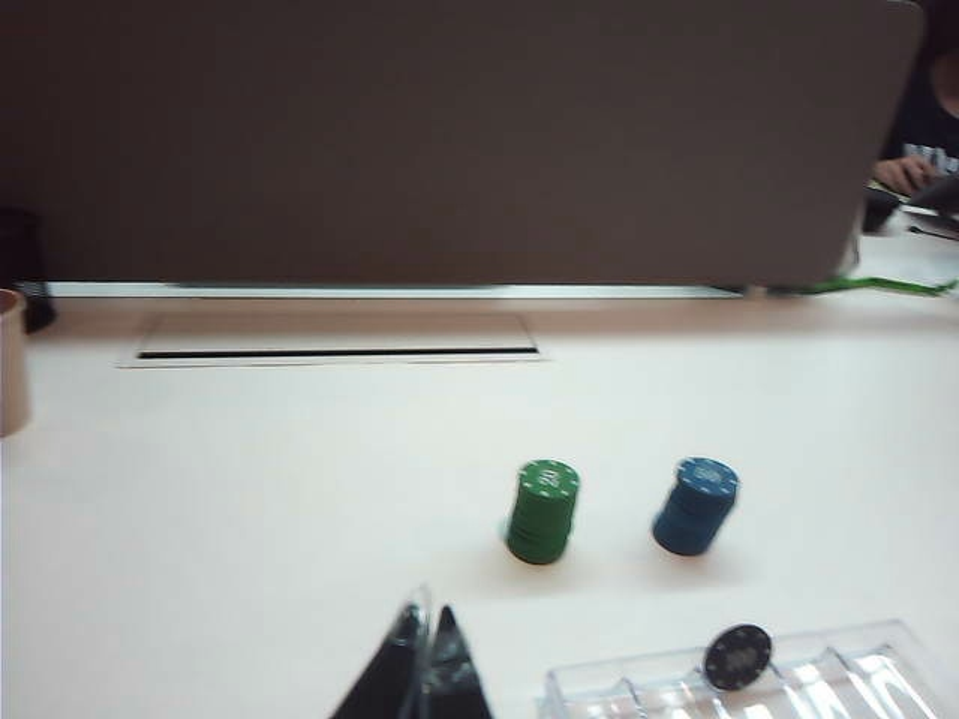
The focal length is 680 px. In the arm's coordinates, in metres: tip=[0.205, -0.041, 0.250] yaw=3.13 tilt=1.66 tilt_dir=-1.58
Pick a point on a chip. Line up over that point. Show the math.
Chip: pixel (737, 656)
Spot straight below the gripper: below the image
Gap right in the image ≈ 0.139 m
Gap up in the image ≈ 0.185 m
Image right, in the arm's axes = (cos(yaw), sin(yaw)) = (cos(3.13), sin(3.13)) = (-1.000, 0.012)
Image up, in the arm's axes = (-sin(yaw), cos(yaw)) = (-0.012, -1.000)
Move = gap right × image right + gap up × image up = 0.139 × (-1.000, 0.012) + 0.185 × (-0.012, -1.000) = (-0.141, -0.183) m
Goal = tip + move = (0.205, -0.041) + (-0.141, -0.183) = (0.064, -0.224) m
Distance to move = √((-0.141)² + (-0.183)²) = 0.231 m
Lined up already (within 0.02 m)? 0.231 ≥ 0.02, so no
